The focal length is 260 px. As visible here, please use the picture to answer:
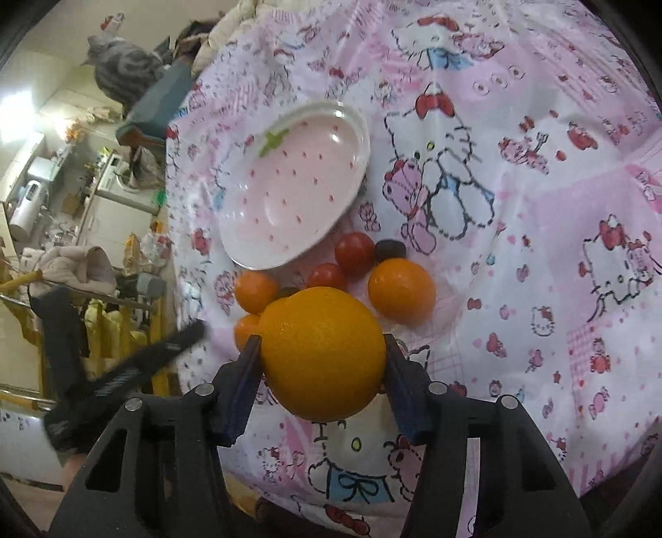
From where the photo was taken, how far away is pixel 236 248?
0.262 metres

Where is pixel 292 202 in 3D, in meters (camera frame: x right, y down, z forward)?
(-0.030, -0.077, 0.260)

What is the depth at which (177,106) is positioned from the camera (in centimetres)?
47.8

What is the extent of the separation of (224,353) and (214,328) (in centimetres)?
3.4

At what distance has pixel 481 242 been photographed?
0.139 meters

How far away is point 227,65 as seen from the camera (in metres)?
0.442

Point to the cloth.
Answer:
(538, 206)

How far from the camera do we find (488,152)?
14.6 cm

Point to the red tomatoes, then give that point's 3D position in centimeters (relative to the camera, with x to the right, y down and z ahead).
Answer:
(354, 252), at (2.4, -1.6, 18.0)

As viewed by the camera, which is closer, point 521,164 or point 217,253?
point 521,164

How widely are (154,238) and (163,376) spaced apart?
111.1 centimetres

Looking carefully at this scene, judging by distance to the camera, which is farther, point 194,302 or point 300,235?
point 194,302

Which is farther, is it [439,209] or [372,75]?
[372,75]

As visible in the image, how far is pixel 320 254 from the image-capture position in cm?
21.8

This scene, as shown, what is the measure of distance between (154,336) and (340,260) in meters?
1.539

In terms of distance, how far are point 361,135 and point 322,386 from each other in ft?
0.653

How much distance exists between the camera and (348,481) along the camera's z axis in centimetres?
13.0

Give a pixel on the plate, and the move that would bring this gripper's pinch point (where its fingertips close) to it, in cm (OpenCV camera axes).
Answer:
(289, 186), offset (-3.6, -13.6, 14.1)

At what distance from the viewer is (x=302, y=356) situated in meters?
0.094

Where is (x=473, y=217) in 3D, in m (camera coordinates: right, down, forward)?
(0.102, -0.038, 0.145)
